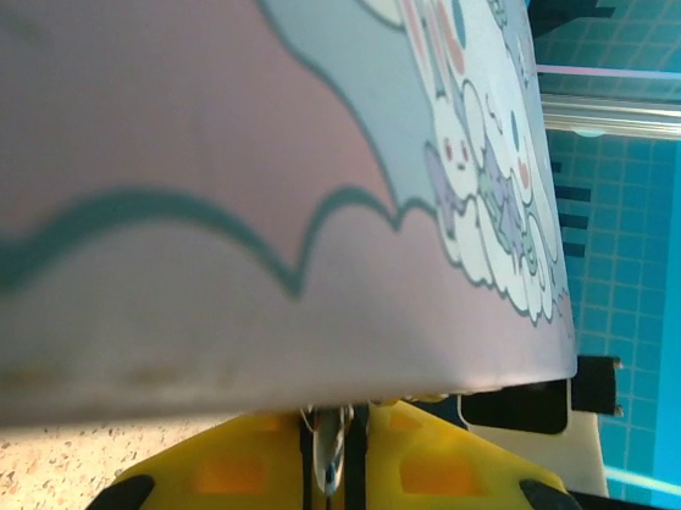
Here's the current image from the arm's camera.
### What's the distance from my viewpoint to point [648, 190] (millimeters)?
about 696 millimeters

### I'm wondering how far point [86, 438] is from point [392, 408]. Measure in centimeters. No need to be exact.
about 13 centimeters

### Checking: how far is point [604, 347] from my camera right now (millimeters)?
about 662 millimeters

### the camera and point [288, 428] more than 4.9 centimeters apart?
yes

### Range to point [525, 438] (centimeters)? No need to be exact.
about 19 centimeters

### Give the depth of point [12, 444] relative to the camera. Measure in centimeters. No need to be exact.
about 13 centimeters

